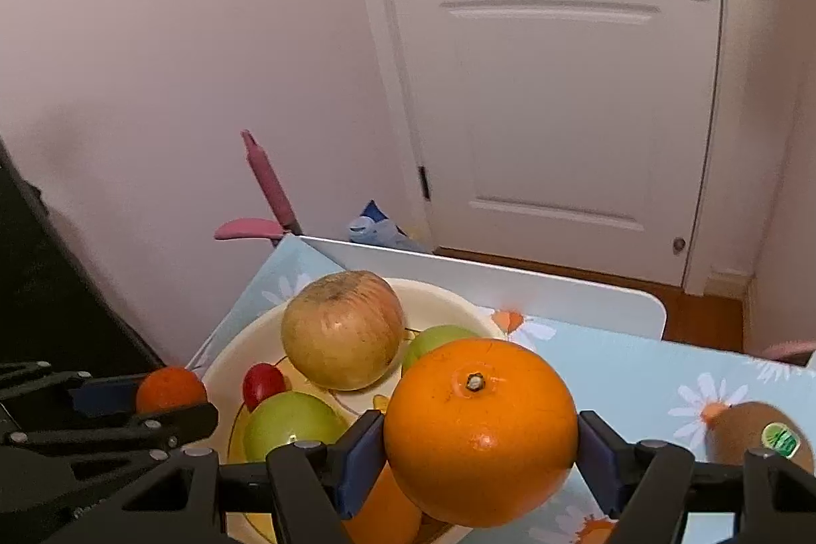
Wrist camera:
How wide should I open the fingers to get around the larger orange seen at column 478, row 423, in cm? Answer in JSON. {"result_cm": 5.0}
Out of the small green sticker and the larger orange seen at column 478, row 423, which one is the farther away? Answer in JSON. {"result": "small green sticker"}
